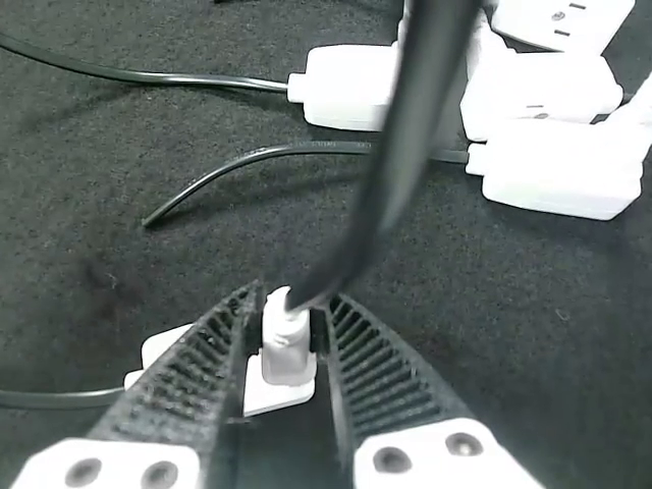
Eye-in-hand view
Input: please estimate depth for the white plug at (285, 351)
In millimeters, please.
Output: 118 millimeters
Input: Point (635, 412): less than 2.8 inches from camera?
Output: no
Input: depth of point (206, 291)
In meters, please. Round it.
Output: 0.16 meters
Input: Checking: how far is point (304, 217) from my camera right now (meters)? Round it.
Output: 0.17 meters
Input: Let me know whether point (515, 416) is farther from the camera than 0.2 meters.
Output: no
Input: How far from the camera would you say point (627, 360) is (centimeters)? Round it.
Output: 15 centimeters
